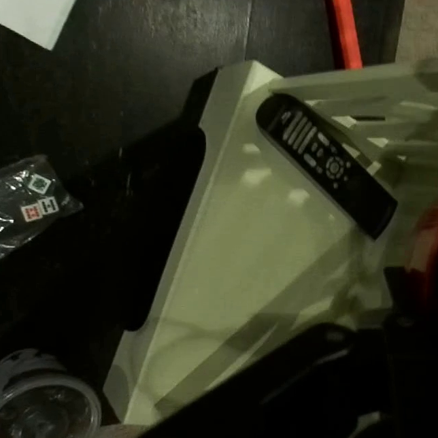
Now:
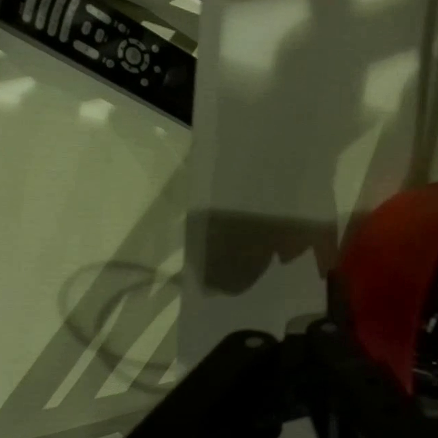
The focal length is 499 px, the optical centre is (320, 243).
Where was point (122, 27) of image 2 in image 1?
[333, 149]
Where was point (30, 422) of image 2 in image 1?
[193, 397]
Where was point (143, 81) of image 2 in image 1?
[335, 185]
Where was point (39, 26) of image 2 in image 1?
[289, 142]
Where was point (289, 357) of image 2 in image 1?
on the gripper
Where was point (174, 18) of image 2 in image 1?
[364, 146]
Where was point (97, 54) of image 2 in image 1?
[315, 164]
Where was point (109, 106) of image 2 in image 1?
[306, 195]
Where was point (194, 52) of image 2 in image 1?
[368, 168]
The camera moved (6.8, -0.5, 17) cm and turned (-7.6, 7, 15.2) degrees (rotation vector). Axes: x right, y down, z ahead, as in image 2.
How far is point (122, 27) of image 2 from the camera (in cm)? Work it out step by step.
Same point in image 1: (333, 149)
Lens distortion: small
Corrected for the turn = (333, 149) rotated by (7.6, -7, -15.2) degrees = (237, 86)
Shift in x = 237 - 122 = 115 px
Pixels from centre = 237 - 320 = -83 px
Depth = (focal length * move right - pixels from centre * move ahead) / shift = (499 * 6.8 - (-83) * 17) / 115 = (3393.2 - (-1411)) / 115 = 4804.2 / 115 = 41.8 cm
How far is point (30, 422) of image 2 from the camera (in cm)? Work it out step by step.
Same point in image 1: (193, 397)
Lens distortion: small
Corrected for the turn = (193, 397) rotated by (7.6, -7, -15.2) degrees = (169, 367)
Shift in x = 169 - 30 = 139 px
Pixels from centre = 169 - 320 = -151 px
Depth = (focal length * move right - pixels from centre * move ahead) / shift = (499 * 6.8 - (-151) * 17) / 139 = (3393.2 - (-2567)) / 139 = 5960.2 / 139 = 42.9 cm
